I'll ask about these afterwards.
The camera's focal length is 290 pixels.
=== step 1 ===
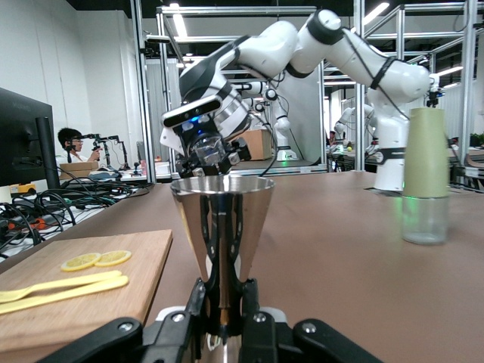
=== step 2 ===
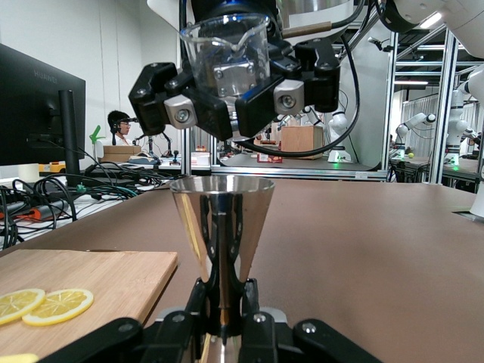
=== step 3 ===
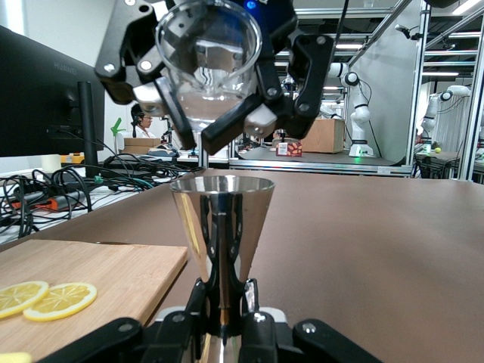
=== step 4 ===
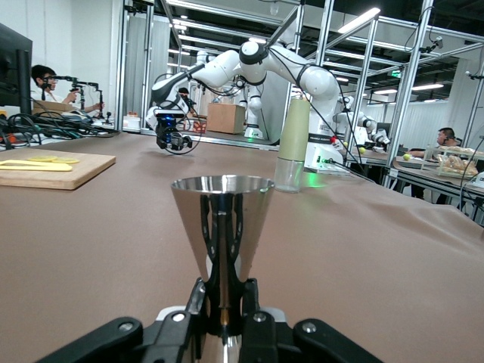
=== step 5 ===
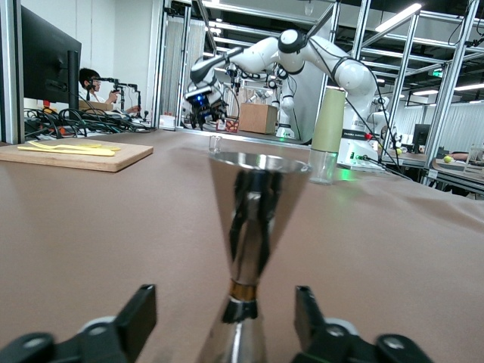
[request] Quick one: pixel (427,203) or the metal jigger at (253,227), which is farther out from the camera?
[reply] pixel (427,203)
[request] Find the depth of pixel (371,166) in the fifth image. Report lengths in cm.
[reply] 115.0 cm
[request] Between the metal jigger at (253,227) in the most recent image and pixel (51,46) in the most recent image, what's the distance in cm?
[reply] 151.1 cm
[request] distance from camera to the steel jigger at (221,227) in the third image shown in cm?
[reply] 10.7 cm
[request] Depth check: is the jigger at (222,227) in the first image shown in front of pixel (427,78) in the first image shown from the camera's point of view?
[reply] yes
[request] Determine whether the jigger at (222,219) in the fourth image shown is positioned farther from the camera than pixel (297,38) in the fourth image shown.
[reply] no
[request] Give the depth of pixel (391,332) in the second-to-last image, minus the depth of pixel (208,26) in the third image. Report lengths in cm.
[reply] 6.5 cm
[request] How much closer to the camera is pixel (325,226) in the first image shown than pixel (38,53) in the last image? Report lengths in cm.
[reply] 50.0 cm
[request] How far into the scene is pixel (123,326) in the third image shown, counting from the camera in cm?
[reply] 10.9 cm
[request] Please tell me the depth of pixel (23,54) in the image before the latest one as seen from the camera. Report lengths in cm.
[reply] 120.0 cm
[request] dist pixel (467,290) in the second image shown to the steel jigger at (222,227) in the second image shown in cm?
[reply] 40.5 cm
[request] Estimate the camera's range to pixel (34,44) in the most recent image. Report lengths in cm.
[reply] 111.5 cm
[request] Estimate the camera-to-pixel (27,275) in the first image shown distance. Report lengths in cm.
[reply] 42.2 cm
